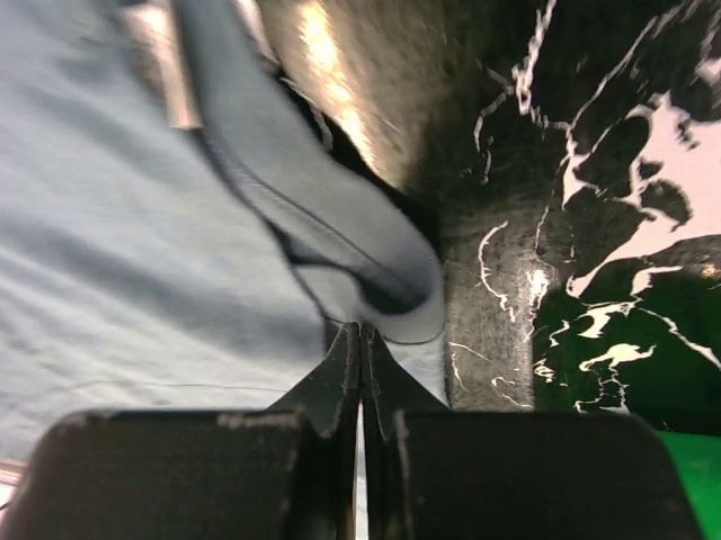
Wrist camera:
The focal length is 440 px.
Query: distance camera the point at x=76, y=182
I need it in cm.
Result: 12.9cm
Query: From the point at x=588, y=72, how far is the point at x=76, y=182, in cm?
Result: 13.7cm
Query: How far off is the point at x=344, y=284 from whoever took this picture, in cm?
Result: 13.7cm
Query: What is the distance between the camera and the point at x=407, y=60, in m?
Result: 0.094m
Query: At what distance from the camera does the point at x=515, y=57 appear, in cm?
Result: 8.8cm
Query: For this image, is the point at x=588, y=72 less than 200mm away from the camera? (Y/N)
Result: Y
